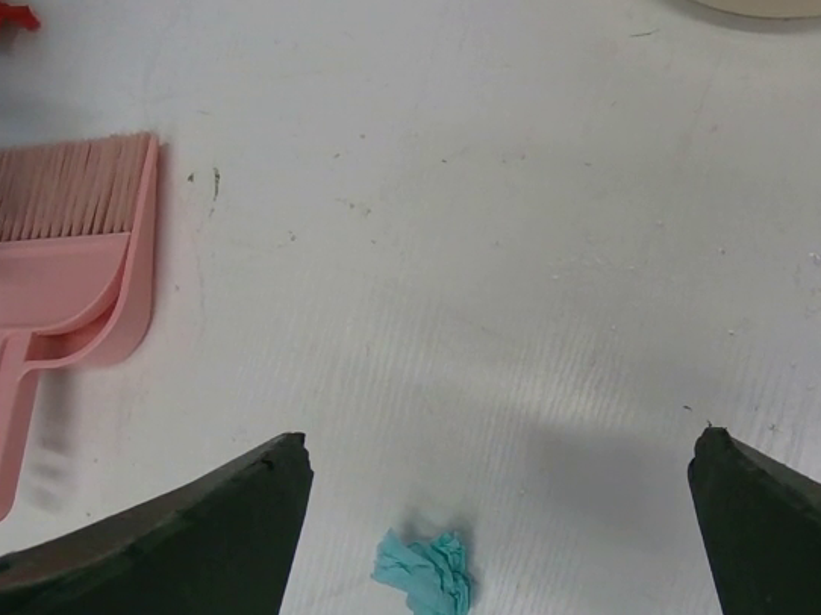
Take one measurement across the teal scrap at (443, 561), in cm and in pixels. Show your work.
True span ≈ 3.5 cm
Endpoints: (402, 593), (466, 544)
Apparent span = √((466 − 402)² + (593 − 544)²) = 81 px
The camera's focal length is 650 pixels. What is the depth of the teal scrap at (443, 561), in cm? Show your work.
Depth = focal length × true span / apparent span = 650 × 3.5 / 81 = 28.1 cm
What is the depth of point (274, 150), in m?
0.34
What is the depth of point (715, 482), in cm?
13.1
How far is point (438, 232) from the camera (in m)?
0.32
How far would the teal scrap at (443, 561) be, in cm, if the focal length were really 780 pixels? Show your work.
Depth = focal length × true span / apparent span = 780 × 3.5 / 81 = 33.7 cm
